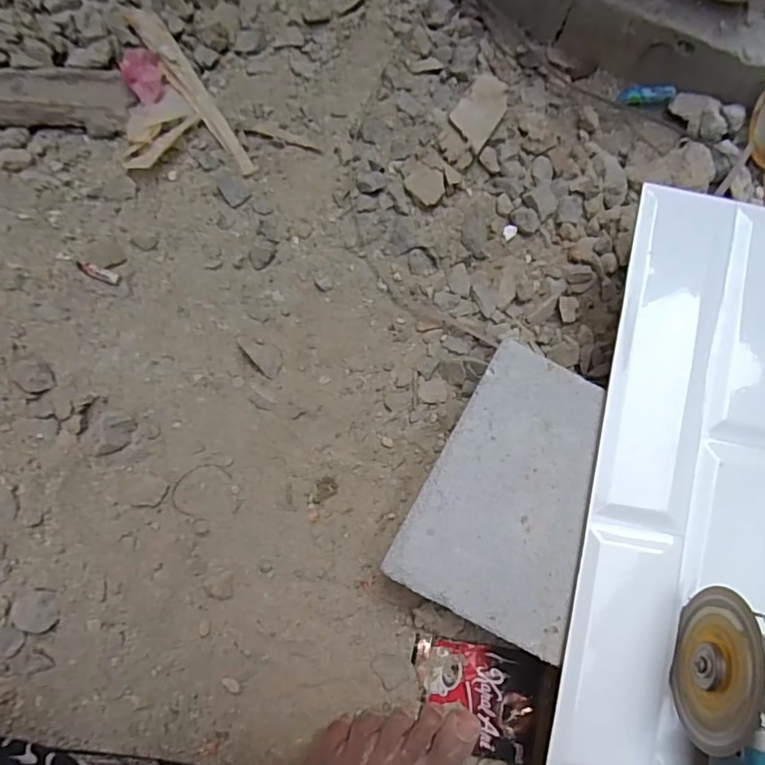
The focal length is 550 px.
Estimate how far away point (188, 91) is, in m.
0.481
